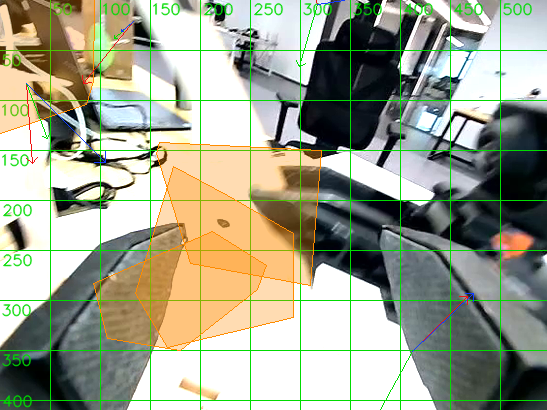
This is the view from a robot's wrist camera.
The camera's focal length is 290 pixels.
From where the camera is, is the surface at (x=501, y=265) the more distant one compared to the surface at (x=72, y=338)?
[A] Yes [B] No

A

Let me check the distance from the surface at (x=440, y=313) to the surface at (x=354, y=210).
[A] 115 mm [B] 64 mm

B

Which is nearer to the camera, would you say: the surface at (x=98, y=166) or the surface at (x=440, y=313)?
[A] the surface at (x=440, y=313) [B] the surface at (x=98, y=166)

A

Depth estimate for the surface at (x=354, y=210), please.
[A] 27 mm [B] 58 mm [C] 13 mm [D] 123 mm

D

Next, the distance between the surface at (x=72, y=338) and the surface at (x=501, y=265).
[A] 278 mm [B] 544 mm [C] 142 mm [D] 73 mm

C

